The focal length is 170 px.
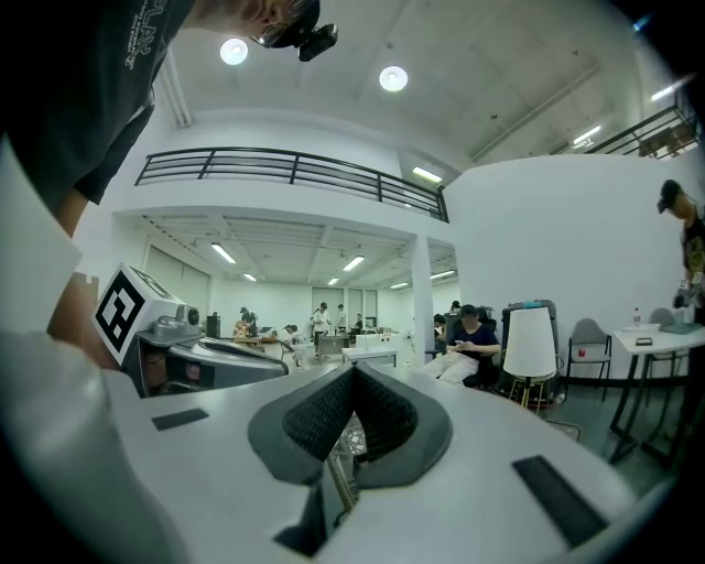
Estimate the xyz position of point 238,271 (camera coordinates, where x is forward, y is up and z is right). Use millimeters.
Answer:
(5152, 325, -4015)

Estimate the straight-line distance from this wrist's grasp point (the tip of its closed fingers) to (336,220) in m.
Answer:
2.421

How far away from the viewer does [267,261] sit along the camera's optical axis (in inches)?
177.32

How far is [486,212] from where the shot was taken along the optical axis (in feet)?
7.477

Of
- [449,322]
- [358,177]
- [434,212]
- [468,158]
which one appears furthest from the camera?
[468,158]

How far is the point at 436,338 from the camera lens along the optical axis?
2.682 metres

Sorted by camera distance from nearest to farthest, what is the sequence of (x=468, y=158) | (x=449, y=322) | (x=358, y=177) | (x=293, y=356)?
(x=449, y=322) < (x=358, y=177) < (x=293, y=356) < (x=468, y=158)

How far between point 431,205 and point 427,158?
1656mm

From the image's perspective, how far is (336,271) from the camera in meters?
5.255

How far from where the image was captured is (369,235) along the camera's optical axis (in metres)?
3.241

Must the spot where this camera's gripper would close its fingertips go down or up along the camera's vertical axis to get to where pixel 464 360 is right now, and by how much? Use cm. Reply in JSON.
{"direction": "down", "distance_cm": 68.2}

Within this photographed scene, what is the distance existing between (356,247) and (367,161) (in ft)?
6.163

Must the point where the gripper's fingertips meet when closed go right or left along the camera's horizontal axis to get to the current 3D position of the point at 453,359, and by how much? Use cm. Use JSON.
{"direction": "right", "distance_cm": 93.2}

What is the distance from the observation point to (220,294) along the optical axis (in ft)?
16.509

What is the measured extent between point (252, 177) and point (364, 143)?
97.75 inches

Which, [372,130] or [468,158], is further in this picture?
[468,158]

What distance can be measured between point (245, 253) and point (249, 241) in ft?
2.550

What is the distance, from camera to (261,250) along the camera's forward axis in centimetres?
377.4

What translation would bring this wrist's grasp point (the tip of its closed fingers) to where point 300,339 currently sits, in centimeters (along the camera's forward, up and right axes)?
(325.5, -121.1, -112.9)

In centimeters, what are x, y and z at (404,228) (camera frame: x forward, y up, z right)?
(257.6, 85.0, 83.6)

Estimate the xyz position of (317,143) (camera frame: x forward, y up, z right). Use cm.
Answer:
(267.5, 267.6, -69.3)

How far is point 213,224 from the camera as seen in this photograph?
2196 millimetres

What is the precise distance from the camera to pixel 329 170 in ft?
8.338

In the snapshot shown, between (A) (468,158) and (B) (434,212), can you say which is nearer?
(B) (434,212)

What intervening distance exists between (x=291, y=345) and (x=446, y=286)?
5.302 meters

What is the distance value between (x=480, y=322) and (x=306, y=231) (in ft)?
10.063

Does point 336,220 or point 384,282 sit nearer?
point 336,220
